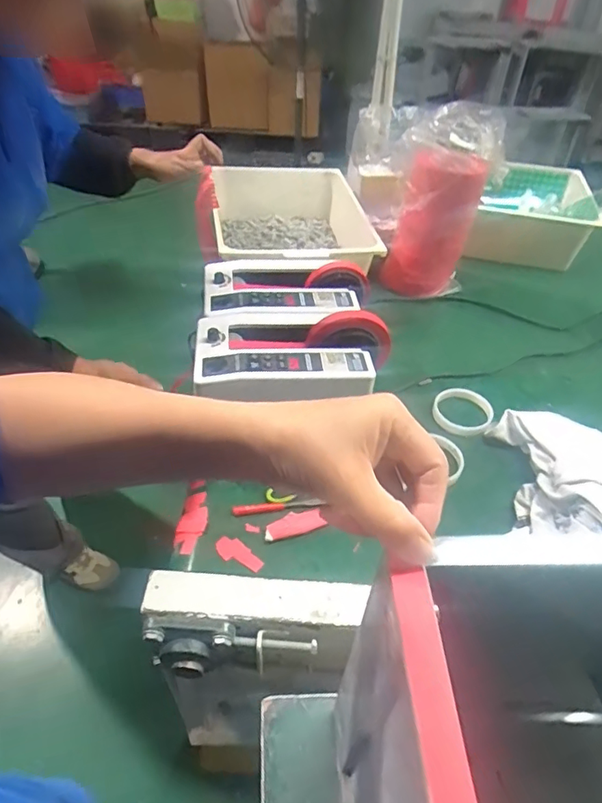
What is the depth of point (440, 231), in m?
0.898
